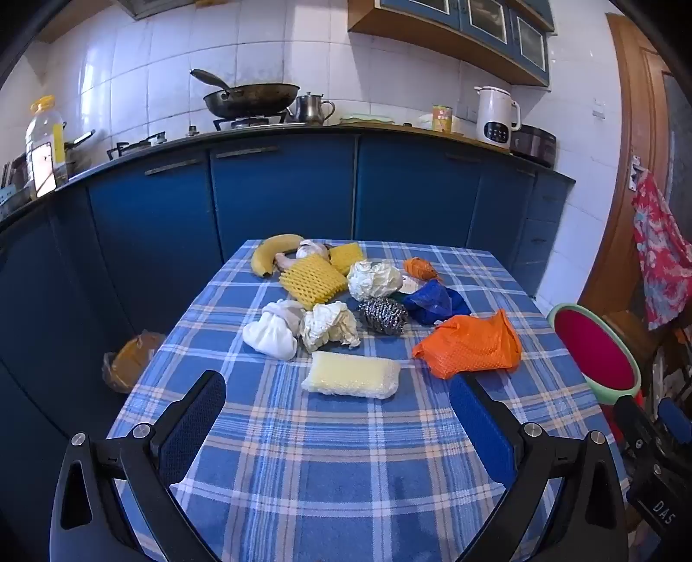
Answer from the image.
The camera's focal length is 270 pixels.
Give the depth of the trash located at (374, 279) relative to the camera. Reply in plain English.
About 31.7 centimetres from the camera.
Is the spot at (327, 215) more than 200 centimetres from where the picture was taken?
no
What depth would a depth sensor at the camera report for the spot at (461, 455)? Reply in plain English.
Its depth is about 18.1 centimetres.
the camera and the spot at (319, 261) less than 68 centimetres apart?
yes
